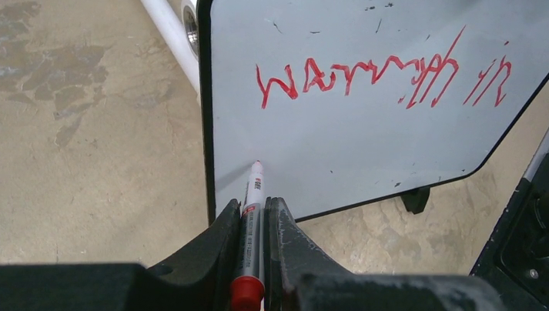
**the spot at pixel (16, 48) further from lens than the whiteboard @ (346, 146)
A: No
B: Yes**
B

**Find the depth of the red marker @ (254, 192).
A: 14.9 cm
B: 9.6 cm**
A

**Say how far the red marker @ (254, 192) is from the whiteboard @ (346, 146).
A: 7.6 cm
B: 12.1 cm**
B

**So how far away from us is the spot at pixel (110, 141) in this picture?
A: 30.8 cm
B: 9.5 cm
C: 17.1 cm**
A

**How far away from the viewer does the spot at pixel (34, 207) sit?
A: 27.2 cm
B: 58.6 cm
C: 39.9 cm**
A

